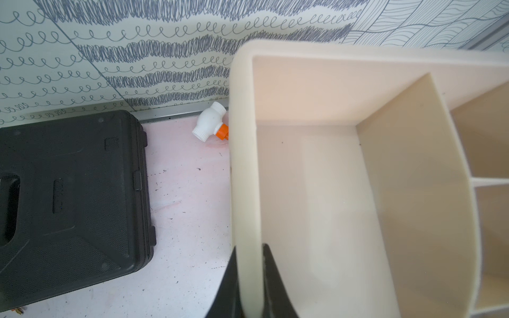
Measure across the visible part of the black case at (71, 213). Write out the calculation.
Real size: about 22.4 cm
Opposite edges: (63, 119), (79, 288)
Size in the image = sqrt((79 - 63)^2 + (288 - 119)^2) = 170 px
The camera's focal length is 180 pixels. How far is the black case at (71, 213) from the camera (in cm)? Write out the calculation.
Depth = focal length * real size / size in the image = 180 * 22.4 / 170 = 23.7 cm
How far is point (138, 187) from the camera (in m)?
0.268
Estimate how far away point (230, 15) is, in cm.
23.9
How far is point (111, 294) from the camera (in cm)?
27.3
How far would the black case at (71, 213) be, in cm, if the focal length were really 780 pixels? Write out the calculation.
Depth = focal length * real size / size in the image = 780 * 22.4 / 170 = 102.8 cm
